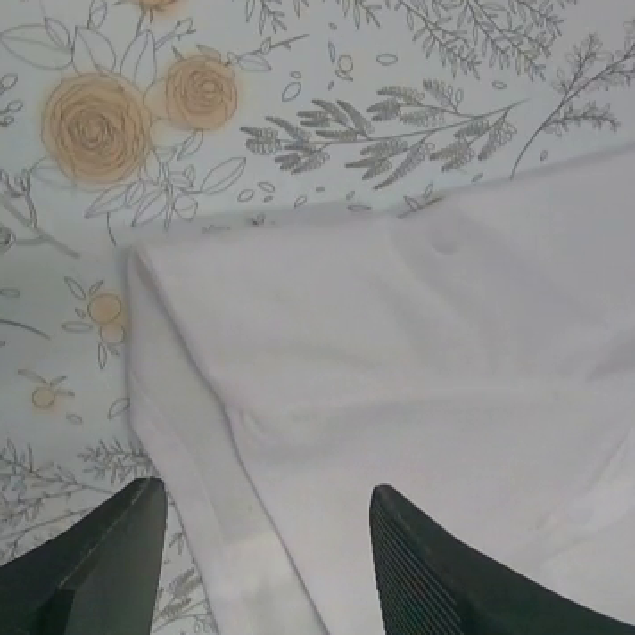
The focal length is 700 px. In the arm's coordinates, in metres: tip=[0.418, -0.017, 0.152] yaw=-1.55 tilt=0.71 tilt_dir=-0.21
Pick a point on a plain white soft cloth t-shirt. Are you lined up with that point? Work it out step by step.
Plain white soft cloth t-shirt: at (593, 355)
Where the gripper would land if lowered vertically: (201, 390)
Offset right in the picture ~ 0.172 m
Offset up in the picture ~ 0.010 m
Picture right, in the arm's axes = (cos(yaw), sin(yaw)) = (cos(-1.55), sin(-1.55)) = (0.021, -1.000)
Picture up, in the arm's axes = (-sin(yaw), cos(yaw)) = (1.000, 0.021)
Move = offset right * picture right + offset up * picture up = 0.172 * (0.021, -1.000) + 0.010 * (1.000, 0.021) = (0.014, -0.172) m
Goal = tip + move = (0.418, -0.017) + (0.014, -0.172) = (0.432, -0.189) m
Distance to move = sqrt(0.014**2 + (-0.172)**2) = 0.173 m
Lined up (within 0.02 m)? 0.173 >= 0.02, so no
